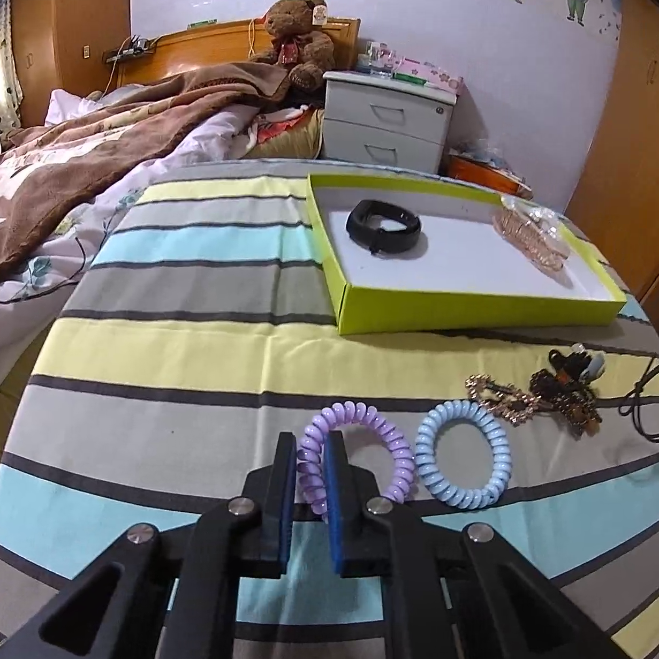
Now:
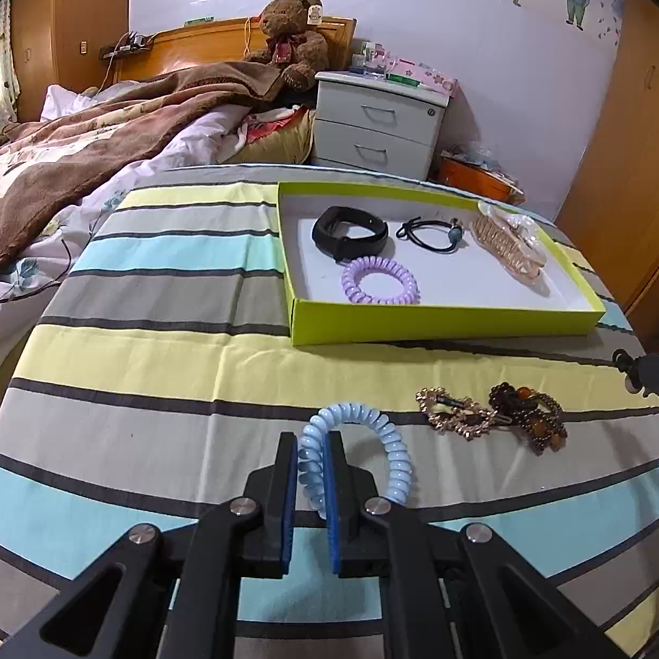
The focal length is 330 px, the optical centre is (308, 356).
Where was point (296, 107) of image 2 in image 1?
[304, 107]
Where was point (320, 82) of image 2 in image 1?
[328, 82]
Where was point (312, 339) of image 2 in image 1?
[359, 327]
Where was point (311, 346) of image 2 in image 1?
[358, 335]
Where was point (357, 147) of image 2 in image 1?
[366, 146]
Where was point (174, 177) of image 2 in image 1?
[194, 173]
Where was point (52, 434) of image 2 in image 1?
[80, 434]
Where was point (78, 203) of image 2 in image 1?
[91, 201]
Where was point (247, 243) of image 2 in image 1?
[280, 234]
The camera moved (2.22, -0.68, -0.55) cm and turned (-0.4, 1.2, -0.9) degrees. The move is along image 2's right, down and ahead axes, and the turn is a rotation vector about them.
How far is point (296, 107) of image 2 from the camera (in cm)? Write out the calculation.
Same point in image 1: (304, 107)
Lens distortion: too large to triangulate
Depth by eye ≈ 85.9 cm
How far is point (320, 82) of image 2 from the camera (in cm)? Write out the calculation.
Same point in image 1: (328, 82)
Lens distortion: too large to triangulate
Depth by eye ≈ 74.2 cm
